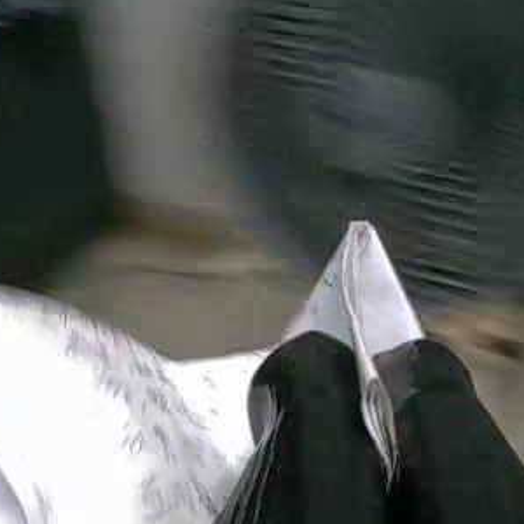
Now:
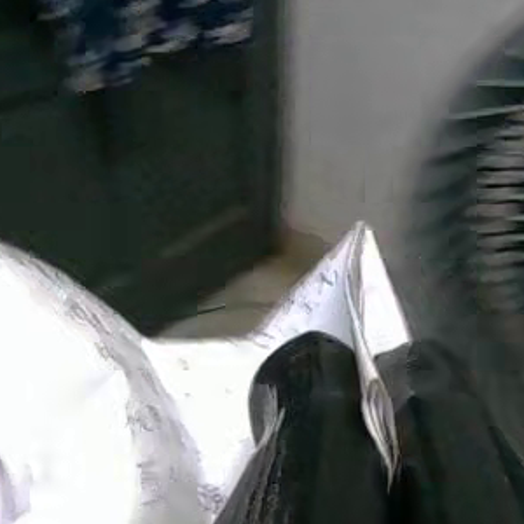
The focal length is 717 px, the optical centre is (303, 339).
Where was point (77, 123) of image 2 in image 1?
out of view
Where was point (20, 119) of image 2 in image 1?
out of view
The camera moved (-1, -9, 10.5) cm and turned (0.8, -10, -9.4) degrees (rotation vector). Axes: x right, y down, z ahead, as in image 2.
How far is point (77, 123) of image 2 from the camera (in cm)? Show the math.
Match in image 1: out of view, so can't triangulate
Depth by eye ≈ 100.6 cm
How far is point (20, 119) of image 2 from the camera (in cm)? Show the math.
Match in image 1: out of view, so can't triangulate
Depth by eye ≈ 94.1 cm
